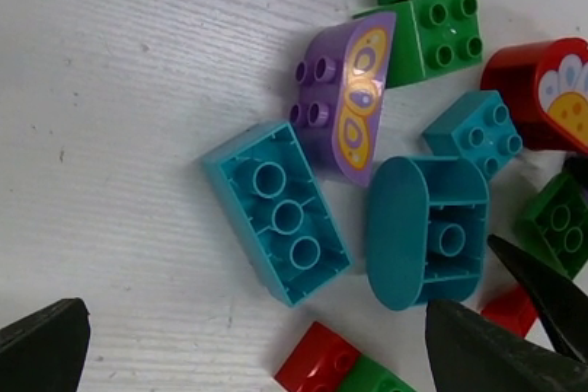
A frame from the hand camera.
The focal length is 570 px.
If the studded green lego at (437, 37) and the purple brick at (344, 69) traded places in a tray, with the purple brick at (344, 69) moving to where the studded green lego at (437, 37) is, which way in the image would the purple brick at (344, 69) move, left or right?
a) right b) left
=> a) right
After img = np.fliplr(img), which side of the studded green lego at (437, 37) is the purple brick at (344, 69) on, right or left?
a) left b) right
=> b) right
